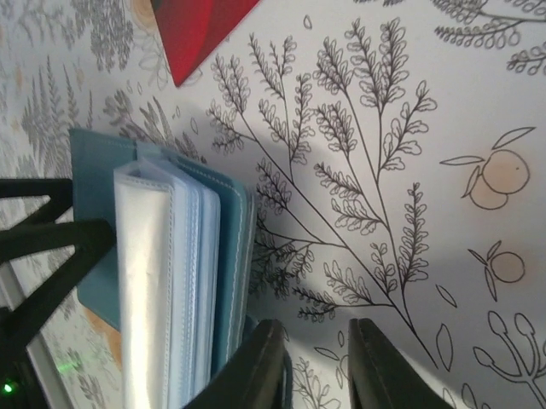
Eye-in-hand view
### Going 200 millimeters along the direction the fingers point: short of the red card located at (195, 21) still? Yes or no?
no

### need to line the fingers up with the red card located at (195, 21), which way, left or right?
left

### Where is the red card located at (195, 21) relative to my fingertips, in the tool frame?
49 millimeters left; 76 millimeters up; 82 millimeters forward

